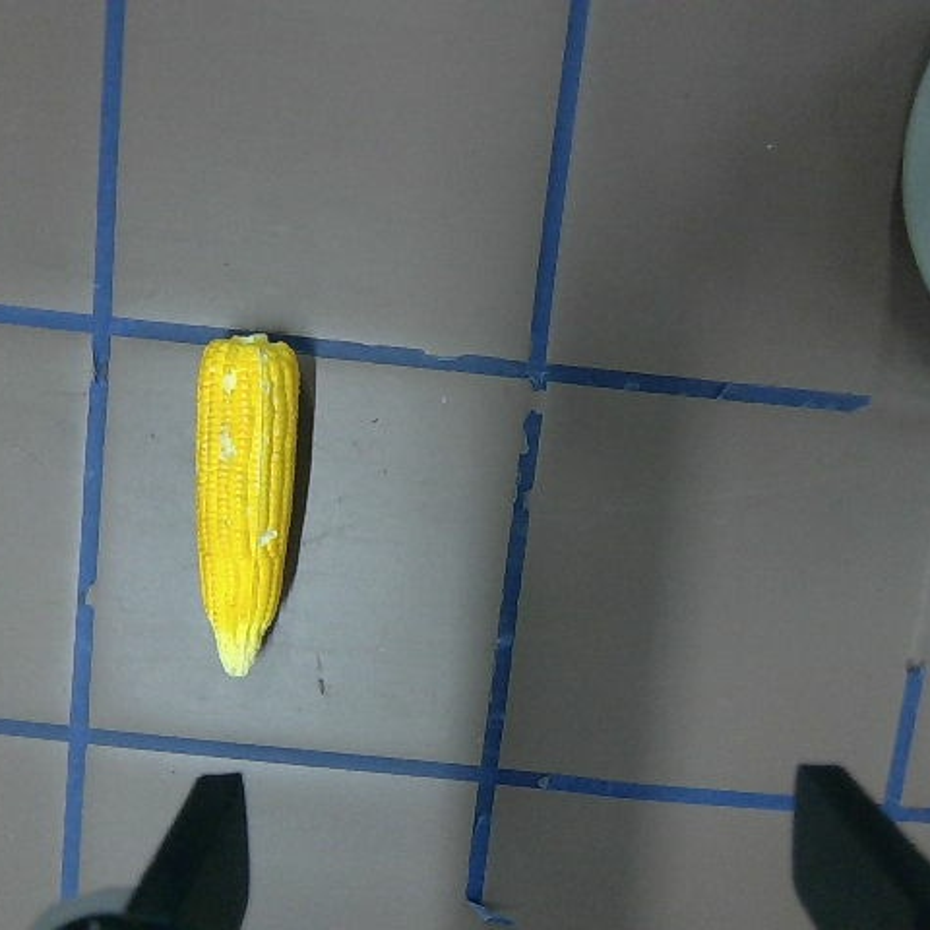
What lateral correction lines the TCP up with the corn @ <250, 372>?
11.0 cm left
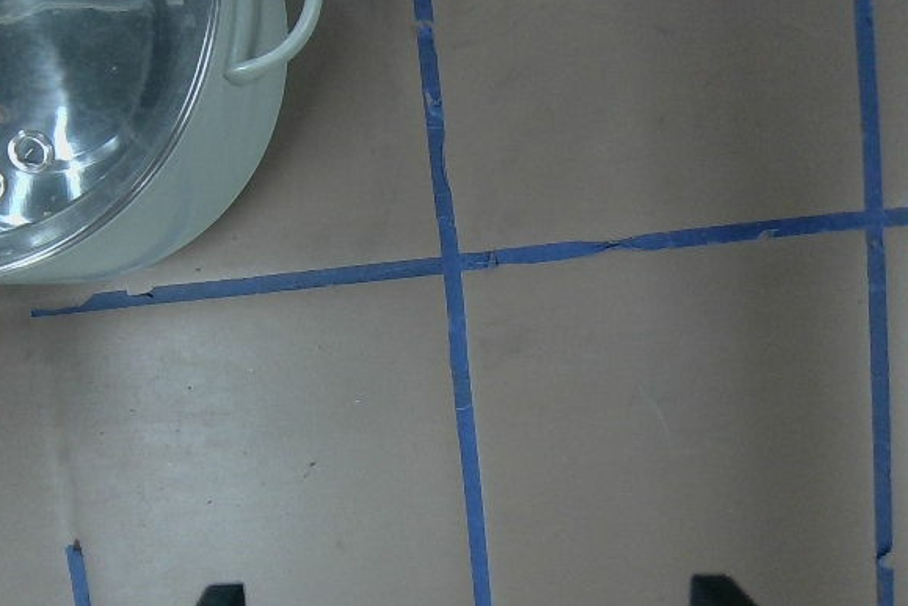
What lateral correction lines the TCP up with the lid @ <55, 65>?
18.7 cm left
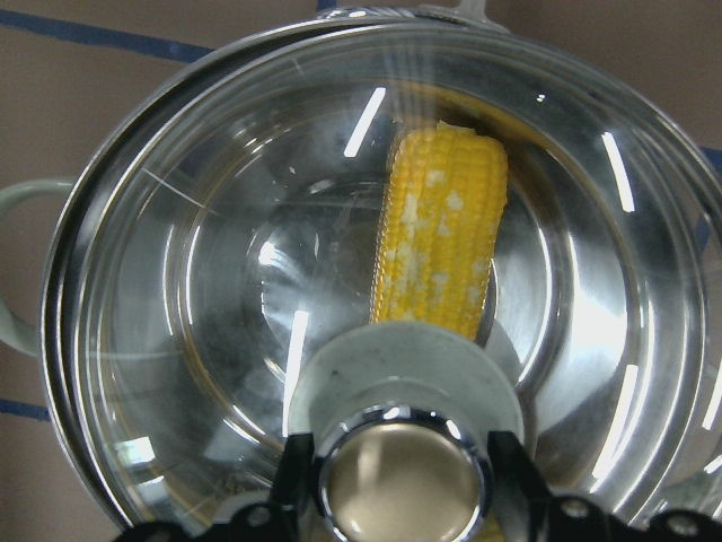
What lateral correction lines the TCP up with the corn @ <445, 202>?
2.1 cm right
